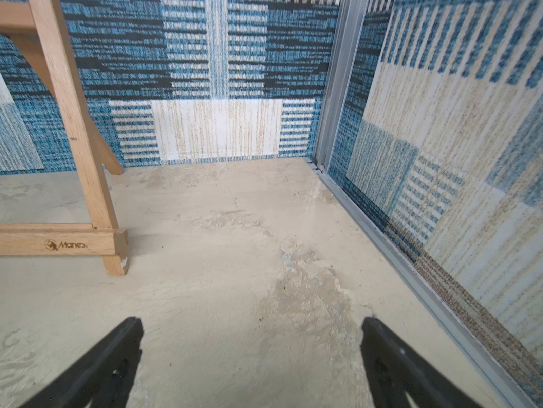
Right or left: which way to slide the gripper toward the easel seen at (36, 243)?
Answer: For alignment with the easel seen at (36, 243), the direction of travel is left.
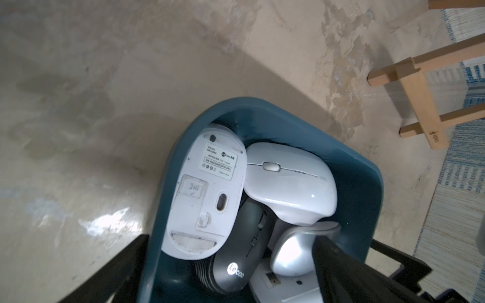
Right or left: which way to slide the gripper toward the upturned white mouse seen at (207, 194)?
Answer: For alignment with the upturned white mouse seen at (207, 194), the direction of travel is left.
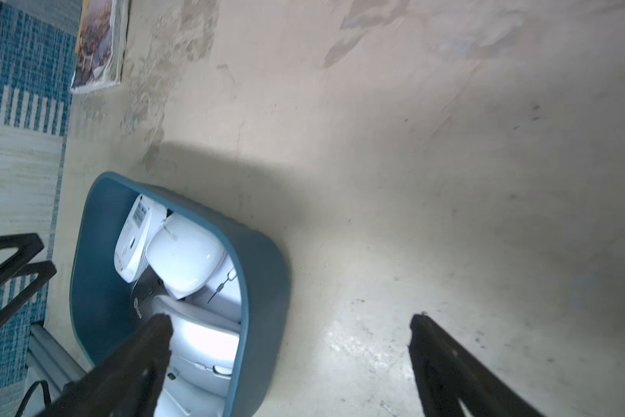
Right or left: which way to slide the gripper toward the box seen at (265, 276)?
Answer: For alignment with the box seen at (265, 276), the direction of travel is left.
